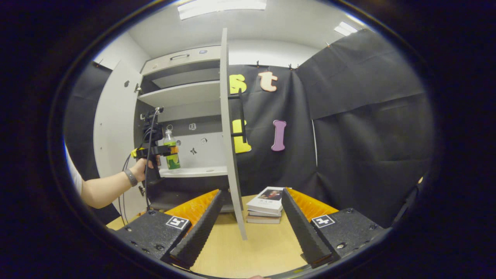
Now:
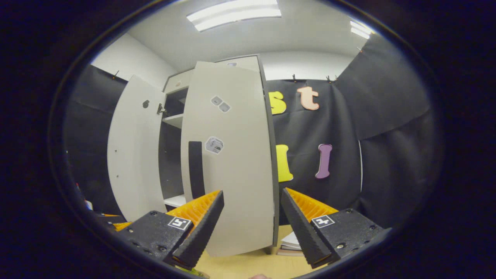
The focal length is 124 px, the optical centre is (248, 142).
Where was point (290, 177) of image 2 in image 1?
[248, 149]
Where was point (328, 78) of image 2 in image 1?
[290, 66]
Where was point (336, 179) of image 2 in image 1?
[292, 153]
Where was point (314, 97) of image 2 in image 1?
[273, 80]
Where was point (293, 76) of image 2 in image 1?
[257, 62]
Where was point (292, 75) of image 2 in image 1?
[256, 61]
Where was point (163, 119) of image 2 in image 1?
[138, 97]
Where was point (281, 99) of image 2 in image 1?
[243, 81]
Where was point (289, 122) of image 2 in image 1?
[248, 101]
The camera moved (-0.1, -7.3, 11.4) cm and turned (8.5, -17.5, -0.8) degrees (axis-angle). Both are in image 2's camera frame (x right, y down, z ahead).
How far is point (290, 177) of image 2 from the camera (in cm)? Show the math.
In image 1: (248, 149)
Lens distortion: too large to triangulate
Depth by eye: about 79.3 cm
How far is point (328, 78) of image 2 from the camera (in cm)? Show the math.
In image 1: (290, 66)
Lens distortion: too large to triangulate
Depth by eye: about 88.9 cm
